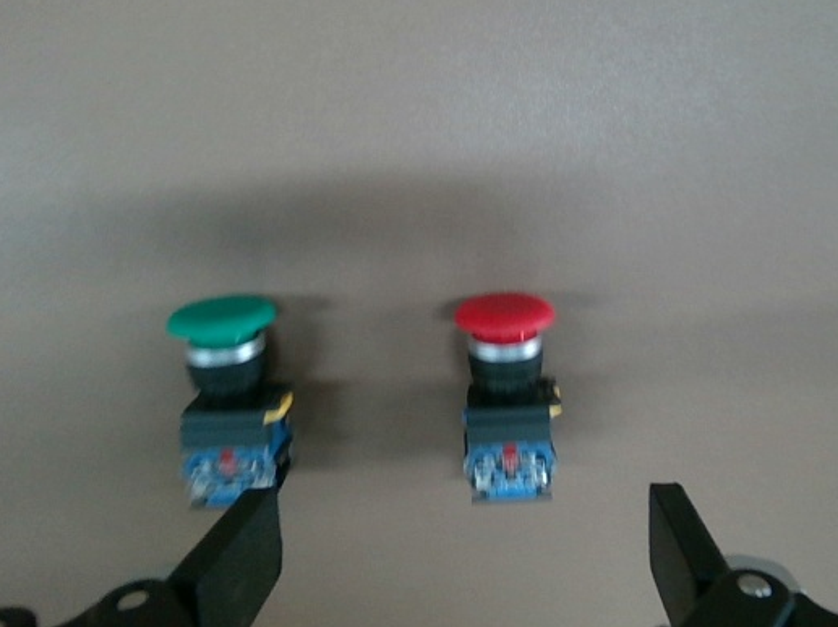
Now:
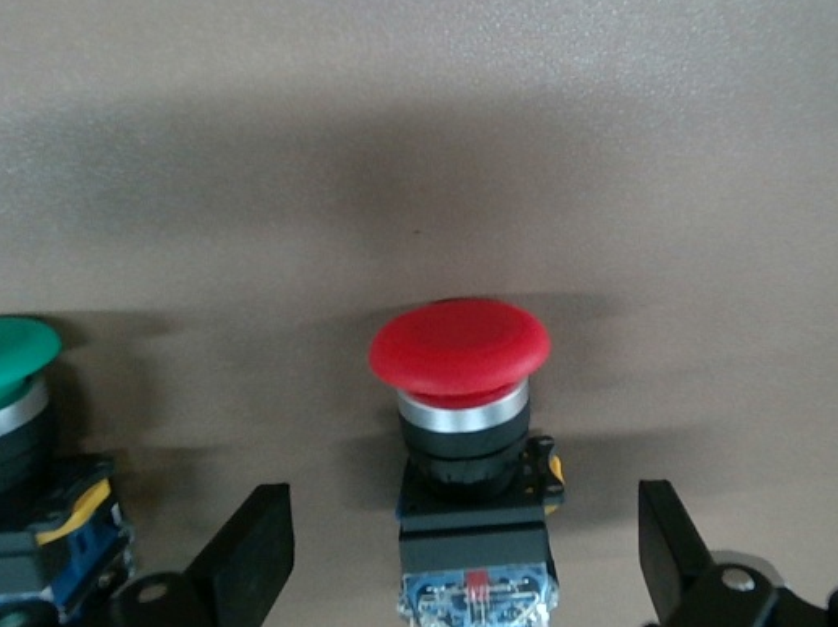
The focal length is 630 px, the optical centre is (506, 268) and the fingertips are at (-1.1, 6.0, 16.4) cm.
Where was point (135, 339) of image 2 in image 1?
[310, 312]
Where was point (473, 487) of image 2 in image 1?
[510, 396]
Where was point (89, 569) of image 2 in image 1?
[280, 447]
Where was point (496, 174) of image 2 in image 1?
[525, 220]
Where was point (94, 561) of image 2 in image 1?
[279, 445]
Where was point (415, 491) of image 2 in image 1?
[476, 396]
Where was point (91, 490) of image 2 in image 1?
[284, 399]
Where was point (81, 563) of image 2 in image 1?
[278, 441]
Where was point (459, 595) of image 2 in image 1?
[499, 462]
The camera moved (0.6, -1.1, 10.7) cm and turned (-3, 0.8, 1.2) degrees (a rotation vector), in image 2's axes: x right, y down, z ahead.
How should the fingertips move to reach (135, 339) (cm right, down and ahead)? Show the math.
Same point in image 1: (310, 312)
Lens distortion: small
Without the rotation = (310, 312) rotated by (3, -0.8, -1.2) degrees = (301, 283)
Shift in x = 301 − 135 = 166 px
Pixels from centre = 301 − 506 = -205 px
Depth = (focal length × move right − pixels from centre × move ahead) ÷ shift = (630 × 0.6 − (-205) × 10.7) ÷ 166 = (378 − (-2193.5)) ÷ 166 = 2571.5 ÷ 166 = 15.5 cm
Right of the camera = (x − centre x) × depth ÷ focal length = (135 − 506) × 15.5 ÷ 630 = -9.1 cm
Down from the camera = (y − centre y) × depth ÷ focal length = (339 − 268) × 15.5 ÷ 630 = 1.7 cm
Offset = (right, down, depth) − fingertips = (-9.1, 1.7, 15.5) − (-1.1, 6.0, 16.4) = (-8.0, -4.3, -0.9) cm
Would the fingertips close on that exact spot? no
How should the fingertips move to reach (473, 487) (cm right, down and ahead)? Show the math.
Same point in image 1: (510, 396)
Lens distortion: small
Without the rotation = (510, 396) rotated by (3, -0.8, -1.2) degrees = (504, 362)
Shift in y = 362 − 487 = -125 px
Pixels from centre = 362 − 268 = 94 px
Depth = (focal length × move down − pixels from centre × move ahead) ÷ shift = (630 × (-1.1) − 94 × 10.7) ÷ (-125) = (-693 − 1005.8) ÷ (-125) = -1698.8 ÷ (-125) = 13.6 cm
Right of the camera = (x − centre x) × depth ÷ focal length = (473 − 506) × 13.6 ÷ 630 = -0.7 cm
Down from the camera = (y − centre y) × depth ÷ focal length = (487 − 268) × 13.6 ÷ 630 = 4.7 cm
Offset = (right, down, depth) − fingertips = (-0.7, 4.7, 13.6) − (-1.1, 6.0, 16.4) = (0.4, -1.3, -2.8) cm
Would the fingertips close on that exact spot? maybe
